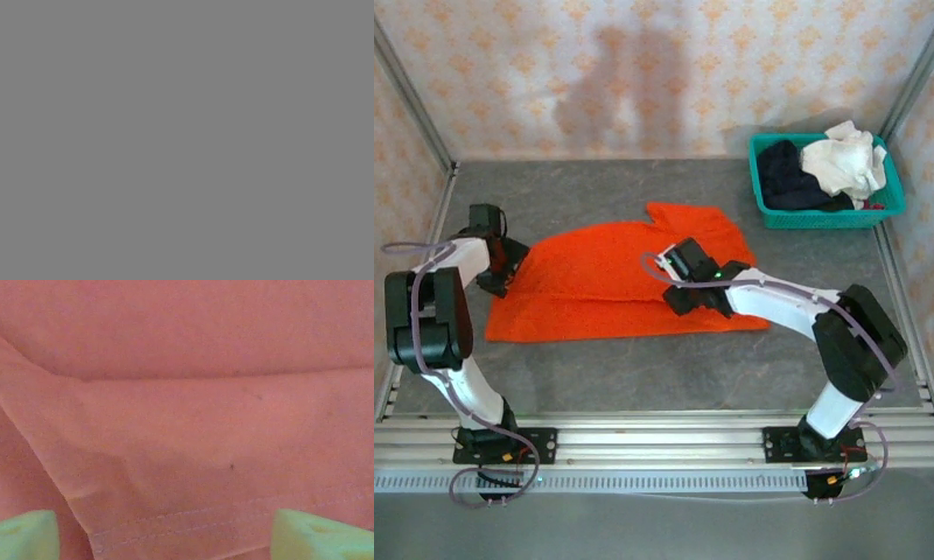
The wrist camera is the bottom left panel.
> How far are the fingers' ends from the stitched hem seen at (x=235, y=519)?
about 7.3 cm
